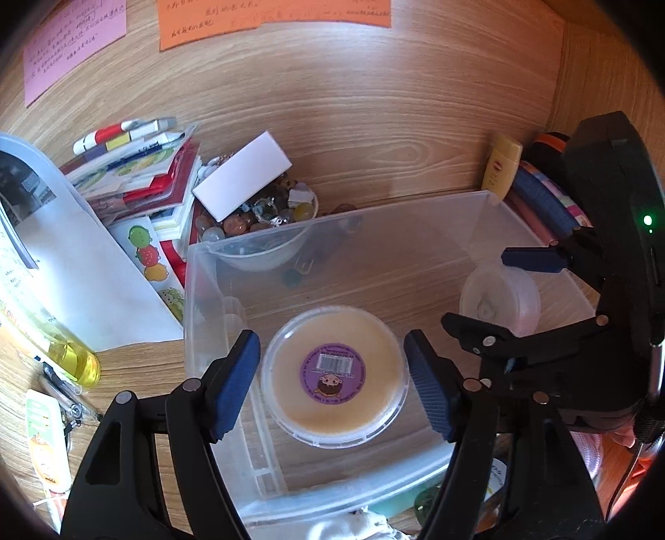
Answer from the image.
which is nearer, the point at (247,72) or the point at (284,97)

point at (247,72)

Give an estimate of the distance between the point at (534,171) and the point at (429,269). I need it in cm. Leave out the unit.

23.4

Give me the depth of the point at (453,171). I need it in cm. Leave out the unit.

31.1

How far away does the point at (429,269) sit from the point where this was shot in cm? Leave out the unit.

23.5

